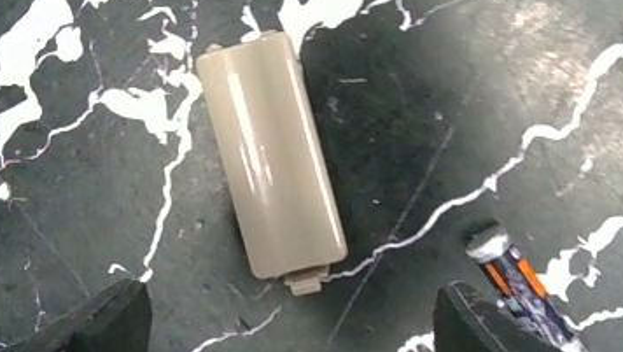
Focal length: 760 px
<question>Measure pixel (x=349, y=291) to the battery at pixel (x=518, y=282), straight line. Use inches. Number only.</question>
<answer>1.7</answer>
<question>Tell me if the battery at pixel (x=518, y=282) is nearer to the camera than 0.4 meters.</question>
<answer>Yes</answer>
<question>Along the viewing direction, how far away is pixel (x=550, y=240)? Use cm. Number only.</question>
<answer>18.3</answer>
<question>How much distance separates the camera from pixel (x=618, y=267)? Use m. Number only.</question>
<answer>0.182</answer>
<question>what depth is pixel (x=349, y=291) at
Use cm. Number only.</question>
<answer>19.2</answer>
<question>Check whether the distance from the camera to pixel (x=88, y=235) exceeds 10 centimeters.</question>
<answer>Yes</answer>
